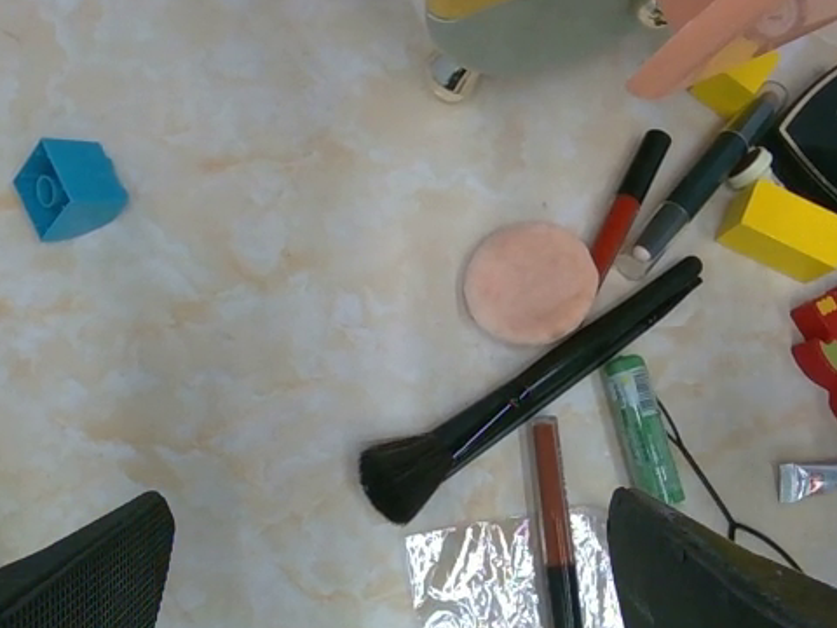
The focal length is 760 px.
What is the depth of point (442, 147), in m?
0.360
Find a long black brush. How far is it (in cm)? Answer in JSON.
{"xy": [410, 463], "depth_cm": 32.5}
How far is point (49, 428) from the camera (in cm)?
32.8
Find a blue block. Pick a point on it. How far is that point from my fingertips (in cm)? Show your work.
Where the fingertips would meet: pixel (389, 508), depth: about 14.9 cm
Blue block: pixel (70, 191), depth: about 31.1 cm
Forward = object depth - fingertip depth = 31.1 - 14.9 = 16.2 cm
Right of the fingertips: about -13.2 cm
Down from the fingertips: about -11.0 cm
Straight-line distance = sqrt(forward^2 + right^2 + down^2) = sqrt(16.2^2 + (-13.2)^2 + (-11.0)^2) = 23.6 cm
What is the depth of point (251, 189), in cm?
35.0
